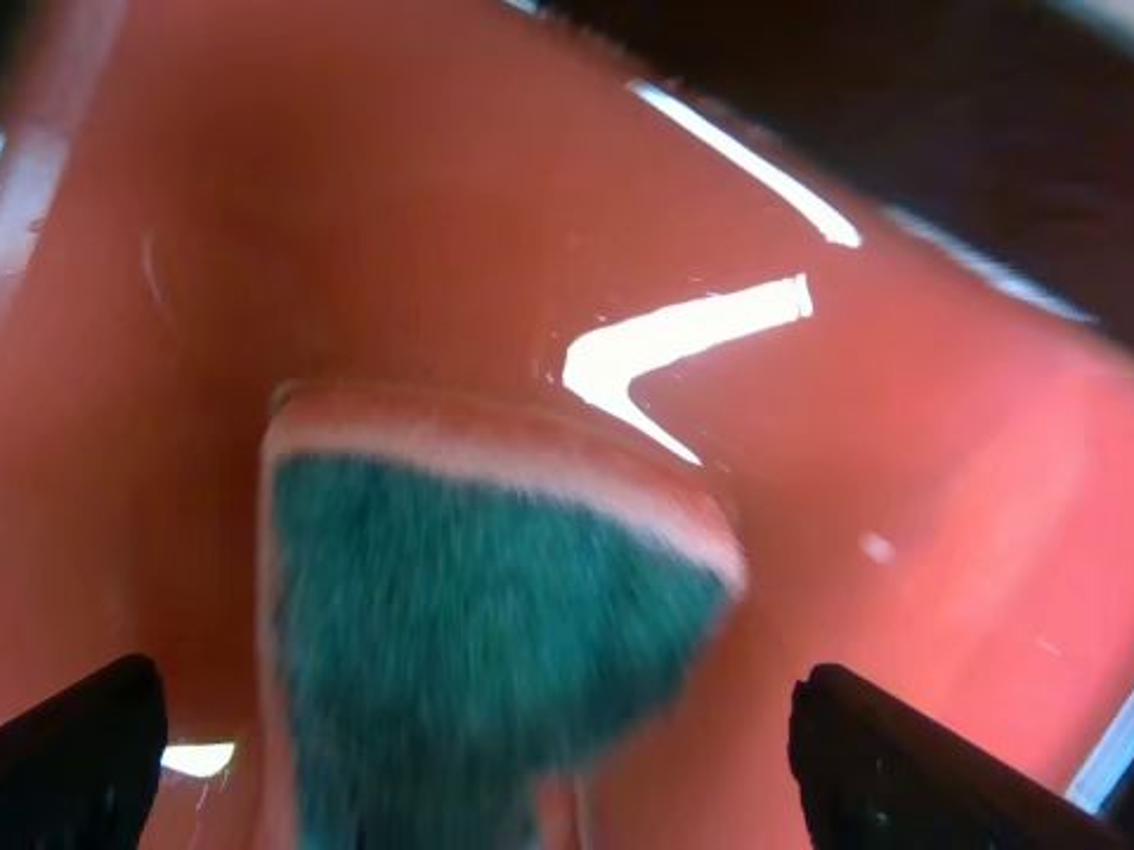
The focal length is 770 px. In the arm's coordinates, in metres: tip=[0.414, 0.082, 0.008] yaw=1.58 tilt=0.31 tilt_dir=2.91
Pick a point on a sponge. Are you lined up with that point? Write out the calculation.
Sponge: at (504, 570)
Going straight down, the gripper lands at: (474, 698)
Error right in the image ≈ 0.002 m
Error up in the image ≈ 0.021 m
Image right, in the arm's axes = (cos(yaw), sin(yaw)) = (cos(1.58), sin(1.58)) = (-0.009, 1.000)
Image up, in the arm's axes = (-sin(yaw), cos(yaw)) = (-1.000, -0.009)
Move = error right × image right + error up × image up = 0.002 × (-0.009, 1.000) + 0.021 × (-1.000, -0.009) = (-0.021, 0.002) m
New position = tip + move = (0.414, 0.082) + (-0.021, 0.002) = (0.393, 0.084) m
Length of the move = √((-0.021)² + 0.002²) = 0.021 m
Lined up (within 0.02 m)? 0.021 ≥ 0.02, so no
